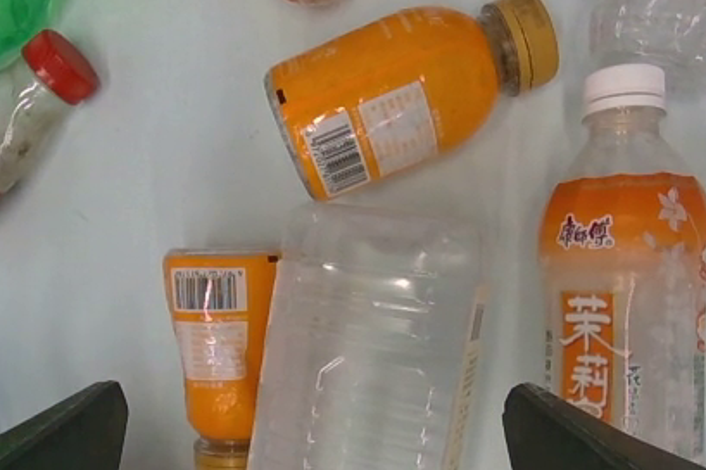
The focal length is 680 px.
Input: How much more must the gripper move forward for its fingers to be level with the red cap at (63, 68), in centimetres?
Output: 25.8 cm
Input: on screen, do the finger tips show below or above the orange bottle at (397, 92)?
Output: Below
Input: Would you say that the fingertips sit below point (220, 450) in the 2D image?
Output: No
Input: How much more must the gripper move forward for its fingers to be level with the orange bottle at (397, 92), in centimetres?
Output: 15.6 cm
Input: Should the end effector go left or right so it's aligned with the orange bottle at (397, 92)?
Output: Right
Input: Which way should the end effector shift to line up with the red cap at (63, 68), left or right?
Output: Left
